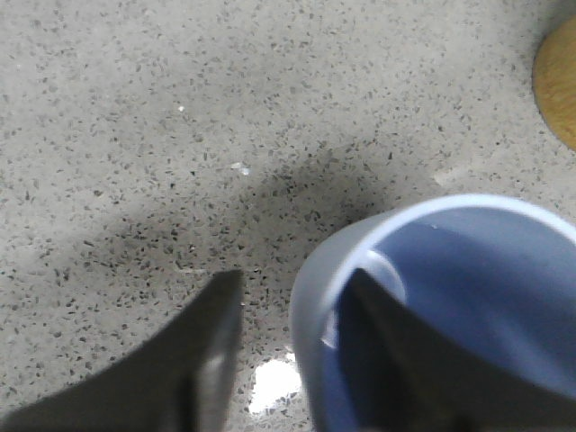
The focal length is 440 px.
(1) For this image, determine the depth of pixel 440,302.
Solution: 17.3 cm.
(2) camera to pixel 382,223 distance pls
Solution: 11.0 cm.
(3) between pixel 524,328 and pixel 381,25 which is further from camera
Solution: Pixel 381,25.
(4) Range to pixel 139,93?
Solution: 19.9 cm.
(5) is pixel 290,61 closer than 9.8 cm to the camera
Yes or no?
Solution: No.
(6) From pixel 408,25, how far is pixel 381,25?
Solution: 1.4 cm.
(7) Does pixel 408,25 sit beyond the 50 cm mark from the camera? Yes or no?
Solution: No.
